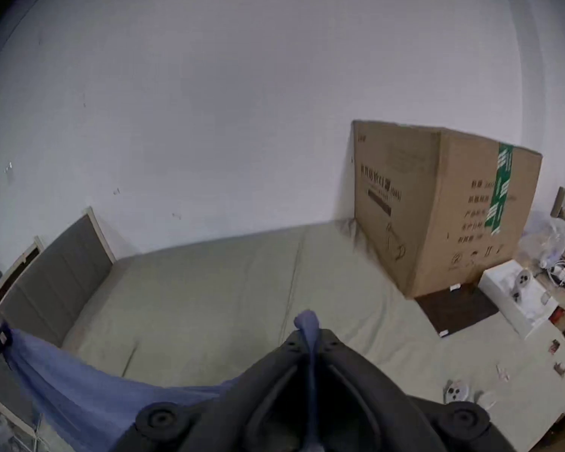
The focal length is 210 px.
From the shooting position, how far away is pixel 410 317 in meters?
0.497

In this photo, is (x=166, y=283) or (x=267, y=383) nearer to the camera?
(x=267, y=383)

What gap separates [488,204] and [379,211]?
0.390 m

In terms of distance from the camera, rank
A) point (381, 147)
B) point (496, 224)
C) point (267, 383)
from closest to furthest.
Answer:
1. point (267, 383)
2. point (496, 224)
3. point (381, 147)

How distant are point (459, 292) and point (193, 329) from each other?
881 mm

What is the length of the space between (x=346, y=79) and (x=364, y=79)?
0.293ft

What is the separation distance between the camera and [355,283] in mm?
665

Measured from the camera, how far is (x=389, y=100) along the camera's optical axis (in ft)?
2.675

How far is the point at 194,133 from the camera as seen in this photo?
87.3 centimetres

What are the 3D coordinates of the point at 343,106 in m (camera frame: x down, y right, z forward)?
(-0.542, 0.255, 0.841)

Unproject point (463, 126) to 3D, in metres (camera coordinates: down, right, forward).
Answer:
(-0.602, 0.993, 0.833)

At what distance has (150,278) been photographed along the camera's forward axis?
87.4 centimetres

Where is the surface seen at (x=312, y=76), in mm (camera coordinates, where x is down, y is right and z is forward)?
(-650, 106, 780)

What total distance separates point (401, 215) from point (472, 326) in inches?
16.20

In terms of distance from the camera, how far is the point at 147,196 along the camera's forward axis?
0.985 meters

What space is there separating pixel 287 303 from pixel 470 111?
1.397 meters

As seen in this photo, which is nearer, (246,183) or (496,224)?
(496,224)

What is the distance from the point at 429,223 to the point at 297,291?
45.2 cm

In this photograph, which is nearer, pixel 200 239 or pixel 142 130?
pixel 142 130

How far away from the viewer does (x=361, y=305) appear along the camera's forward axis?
22.67 inches

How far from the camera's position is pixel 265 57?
73.5cm

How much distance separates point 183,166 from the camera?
936mm

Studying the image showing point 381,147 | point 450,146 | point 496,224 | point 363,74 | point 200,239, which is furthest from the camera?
point 200,239
